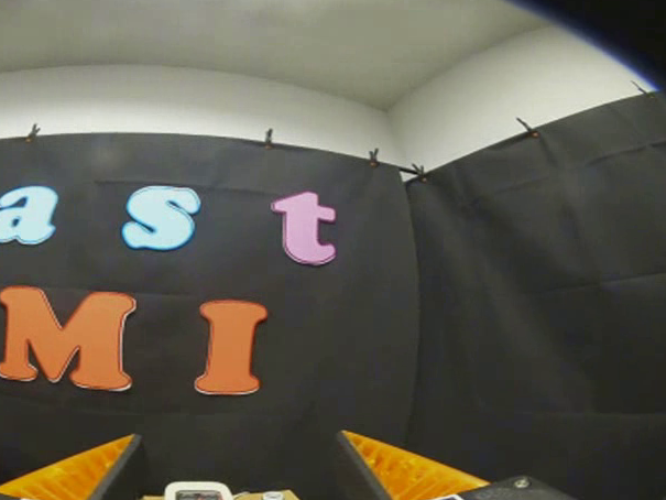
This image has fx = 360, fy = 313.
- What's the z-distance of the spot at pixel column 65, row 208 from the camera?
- 76.5 centimeters or so.
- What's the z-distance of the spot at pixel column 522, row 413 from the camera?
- 74.6 centimeters or so.
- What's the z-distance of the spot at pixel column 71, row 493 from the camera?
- 6.1 centimeters or so.
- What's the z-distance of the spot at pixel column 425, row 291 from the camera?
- 116.0 centimeters or so.
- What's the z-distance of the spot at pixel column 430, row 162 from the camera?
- 171.5 centimeters or so.
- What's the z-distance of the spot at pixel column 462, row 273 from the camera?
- 105.5 centimeters or so.
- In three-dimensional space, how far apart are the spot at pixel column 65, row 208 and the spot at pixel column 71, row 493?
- Estimated: 96.6 centimeters.
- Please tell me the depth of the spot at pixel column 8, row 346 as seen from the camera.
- 58.6 centimeters from the camera.
